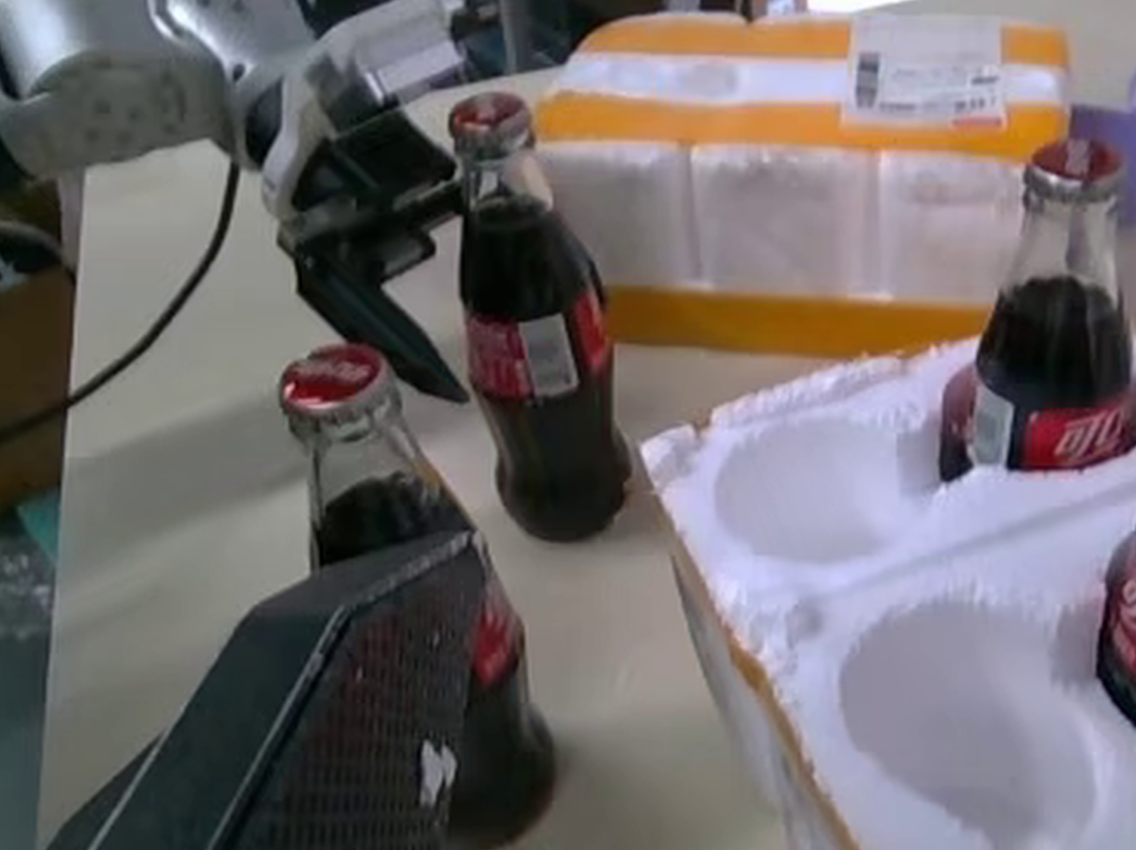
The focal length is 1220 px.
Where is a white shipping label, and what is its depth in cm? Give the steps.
Location: (922, 69)
Opposite edges: (853, 69), (1003, 73)
Span in pixels = √((1003 - 853)² + (73 - 69)²) = 150 px
Actual span ≈ 6.8 cm
Distance = focal length · actual span / span in pixels = 1220 · 6.8 / 150 = 55.3 cm
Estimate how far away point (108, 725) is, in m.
0.431
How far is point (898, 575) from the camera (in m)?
0.336
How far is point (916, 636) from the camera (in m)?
0.323
